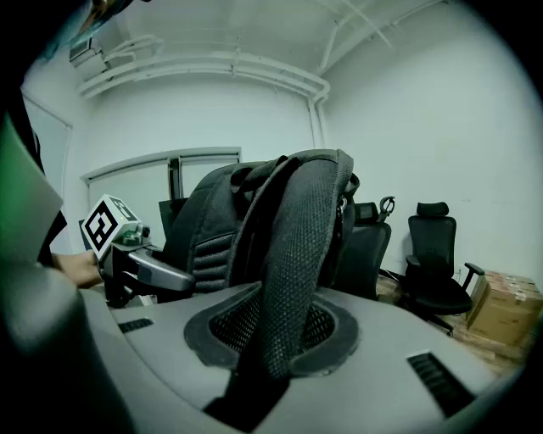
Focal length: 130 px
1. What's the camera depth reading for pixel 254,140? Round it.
155 cm.
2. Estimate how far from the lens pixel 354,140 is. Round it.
157 cm.
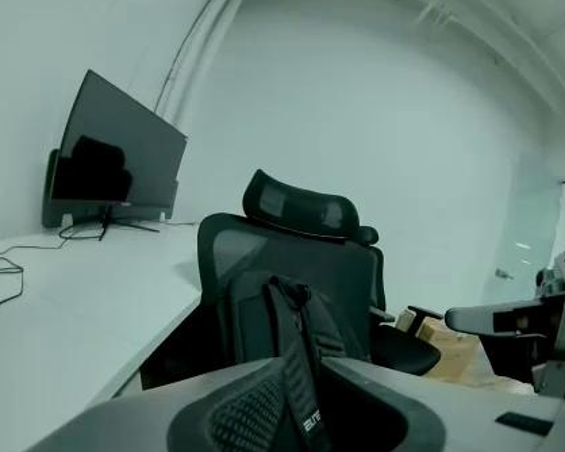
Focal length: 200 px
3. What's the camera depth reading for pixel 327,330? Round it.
37 cm.
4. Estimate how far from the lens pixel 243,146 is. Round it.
150 cm.
